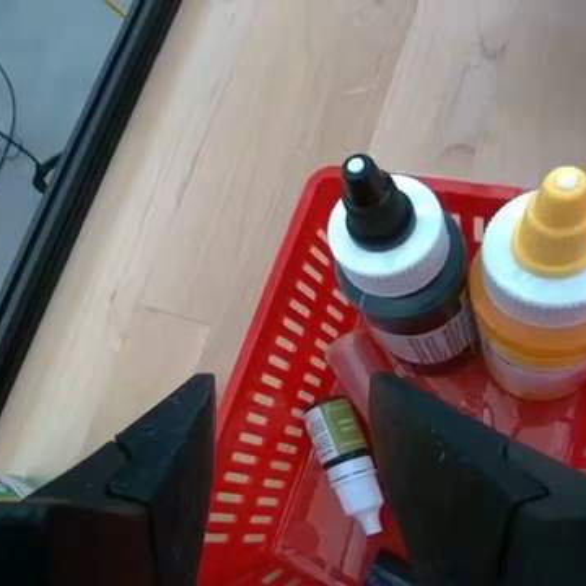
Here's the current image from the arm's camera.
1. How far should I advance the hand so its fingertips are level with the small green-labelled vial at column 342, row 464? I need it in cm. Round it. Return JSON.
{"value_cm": 5}
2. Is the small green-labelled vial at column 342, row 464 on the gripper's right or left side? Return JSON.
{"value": "right"}
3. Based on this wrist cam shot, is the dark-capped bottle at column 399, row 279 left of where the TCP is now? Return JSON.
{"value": false}
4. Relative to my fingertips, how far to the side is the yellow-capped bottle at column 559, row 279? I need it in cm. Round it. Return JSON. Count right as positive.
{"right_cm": 5}
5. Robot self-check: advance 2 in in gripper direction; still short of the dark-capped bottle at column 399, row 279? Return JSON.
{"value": false}
